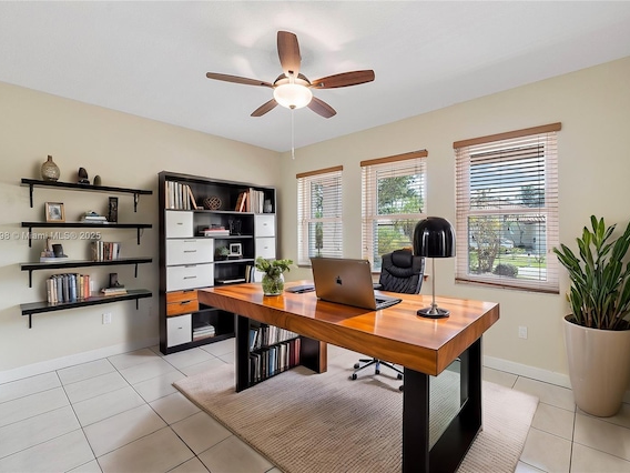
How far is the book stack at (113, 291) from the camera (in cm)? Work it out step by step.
Edge pixels: (100, 292), (127, 290)
Physical size ≈ 27.0 cm
Size in pixels = √((127 − 100)² + (292 − 290)²) = 27 px
Focal length ≈ 320 px
Depth = focal length × physical size ÷ size in pixels = 320 × 27.0 ÷ 27 = 320.0 cm
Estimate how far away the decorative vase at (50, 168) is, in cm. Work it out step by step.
Edge pixels: (50, 155), (50, 181)
Physical size ≈ 23.9 cm
Size in pixels = 181 − 155 = 26 px
Depth = focal length × physical size ÷ size in pixels = 320 × 23.9 ÷ 26 = 294.2 cm
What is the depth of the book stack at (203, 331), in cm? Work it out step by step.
Edge pixels: (192, 335), (215, 329)
Physical size ≈ 27.8 cm
Size in pixels = √((215 − 192)² + (335 − 329)²) = 24 px
Depth = focal length × physical size ÷ size in pixels = 320 × 27.8 ÷ 24 = 370.7 cm
